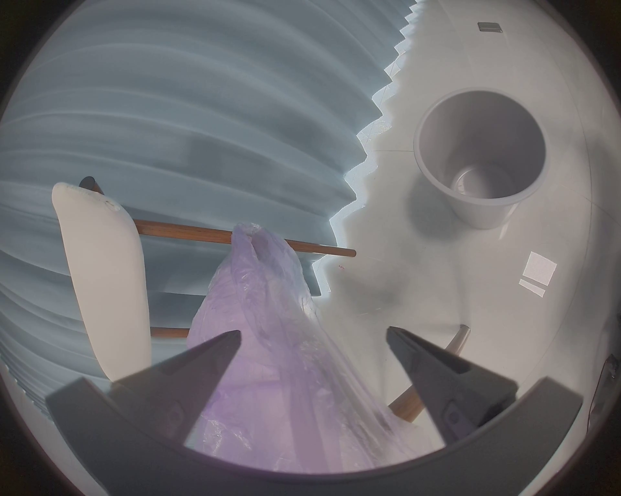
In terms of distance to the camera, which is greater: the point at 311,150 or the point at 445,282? That's the point at 311,150.
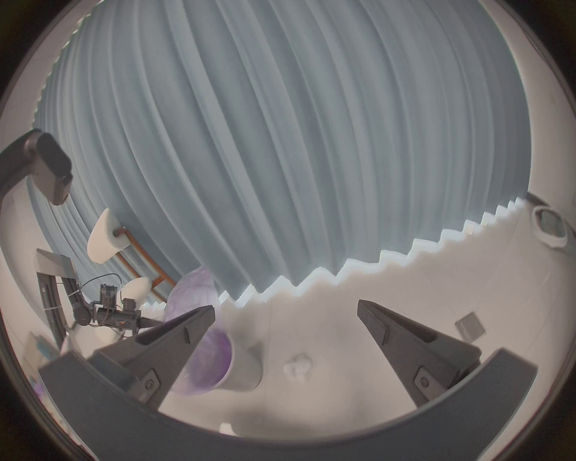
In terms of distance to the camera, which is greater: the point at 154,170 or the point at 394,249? That's the point at 394,249.
